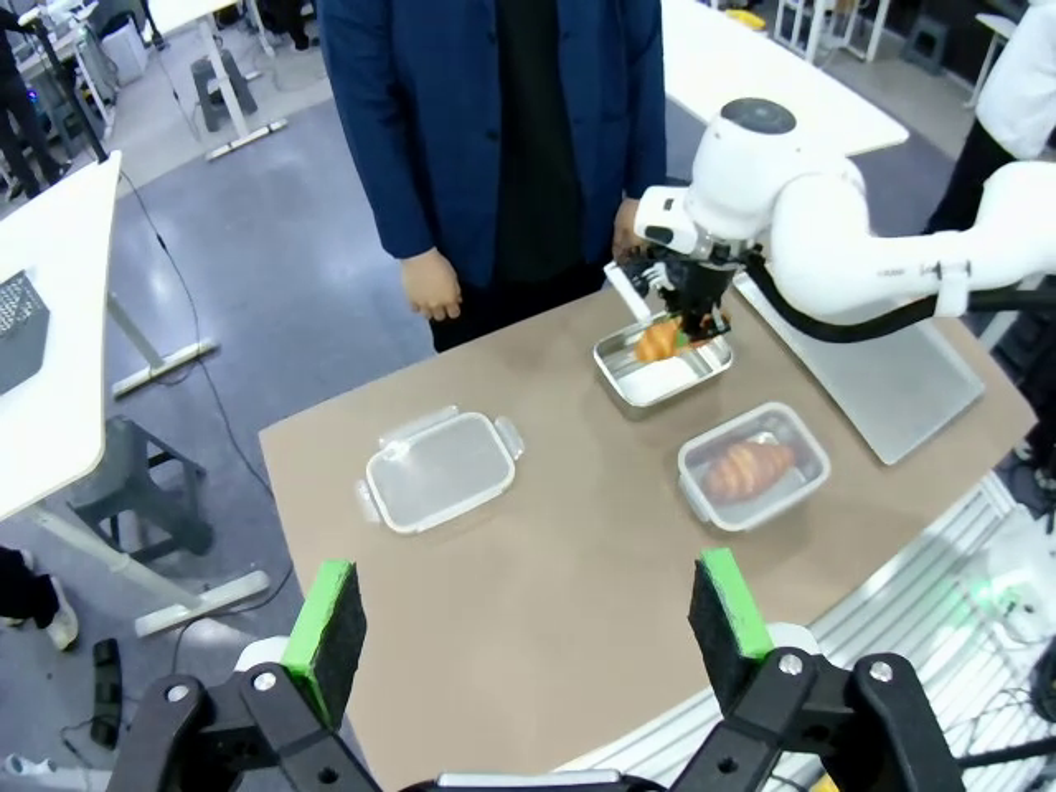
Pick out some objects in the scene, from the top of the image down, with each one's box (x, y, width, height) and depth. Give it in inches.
1. white table: [662, 0, 246, 155], 56.9 in
2. white table: [840, 0, 51, 63], 121.3 in
3. gray stool: [901, 13, 48, 61], 130.3 in
4. gray stool: [191, 50, 66, 82], 117.5 in
5. white table: [0, 152, 269, 483], 34.4 in
6. metal container: [594, 325, 140, 96], 34.0 in
7. clear plastic container: [678, 403, 154, 128], 30.0 in
8. clear plastic container: [358, 406, 165, 129], 31.3 in
9. gray stool: [68, 417, 145, 146], 52.7 in
10. white table: [561, 474, 492, 318], 30.9 in

